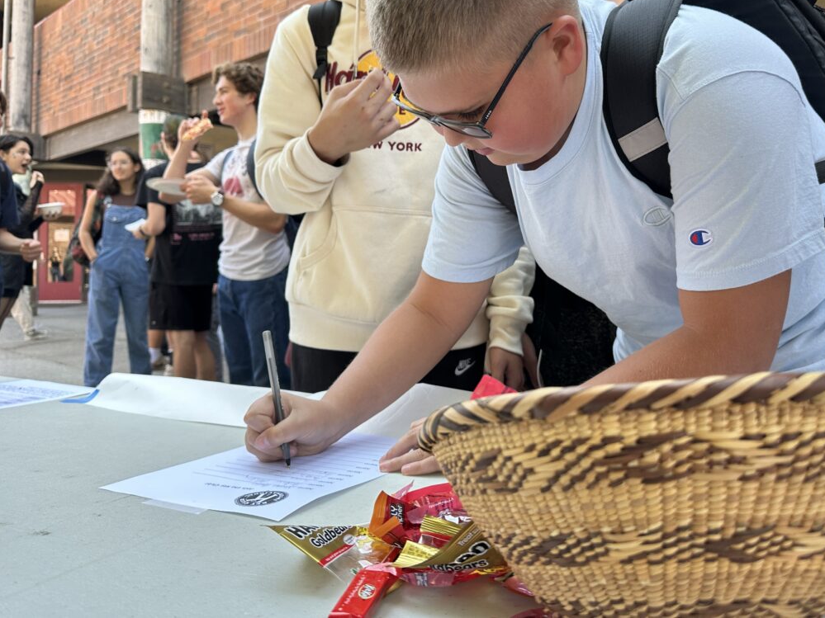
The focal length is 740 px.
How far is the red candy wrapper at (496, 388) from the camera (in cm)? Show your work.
Edges: (471, 397), (516, 390)
Actual size ≈ 5.4 cm
Size in pixels = √((516 − 471)² + (397 − 390)²) = 46 px
Depth = focal length × actual size ÷ size in pixels = 740 × 5.4 ÷ 46 = 86.9 cm
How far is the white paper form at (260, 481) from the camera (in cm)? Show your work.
Edges: (104, 486), (388, 450)
Actual size ≈ 34.0 cm
Size in pixels = √((388 − 104)² + (486 − 450)²) = 286 px
Depth = focal length × actual size ÷ size in pixels = 740 × 34.0 ÷ 286 = 88.0 cm
